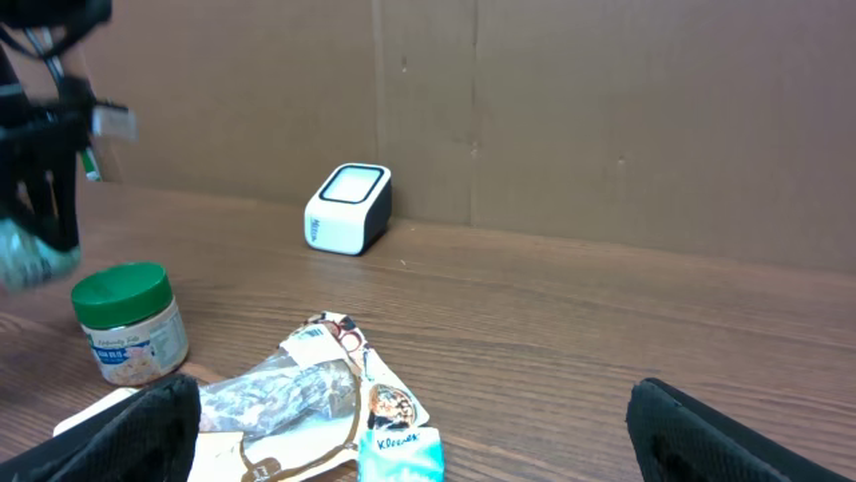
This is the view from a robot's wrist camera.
> What's the planar correction from the current tool axis to the teal pack? Round it.
Left 0.02 m; down 0.16 m
> In which lateral direction, left or right, does the jar sit relative to the gripper?
Left
> How far is the packet at pixel [289, 415] beyond where the jaws currently end, along the gripper axis? Round it.
0.15 m
> What planar move lines the claw up with the packet at pixel [289, 415], no forward motion? Round it.
Left 0.10 m; down 0.17 m
> Approach-axis distance from fingertips to the teal pack, please. Round it.
0.12 m
